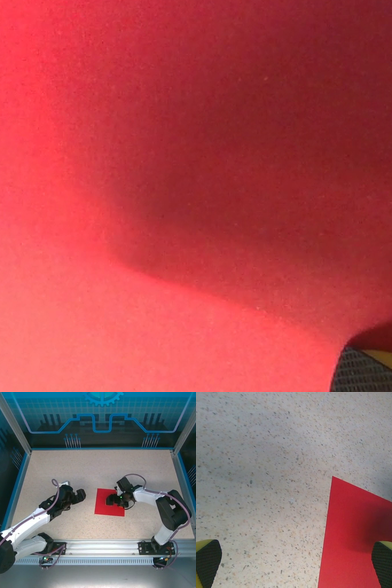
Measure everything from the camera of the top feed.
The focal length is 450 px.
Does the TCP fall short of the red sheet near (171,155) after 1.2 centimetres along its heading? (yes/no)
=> Yes
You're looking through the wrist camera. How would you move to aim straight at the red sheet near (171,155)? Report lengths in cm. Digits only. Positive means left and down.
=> -0.1, -3.9
